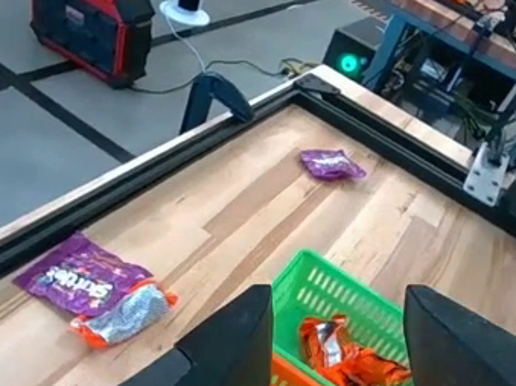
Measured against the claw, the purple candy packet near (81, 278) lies left.
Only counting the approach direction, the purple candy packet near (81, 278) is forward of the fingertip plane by 26.5 cm.
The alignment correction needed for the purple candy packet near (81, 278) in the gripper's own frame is 19.0 cm left and 12.3 cm down.
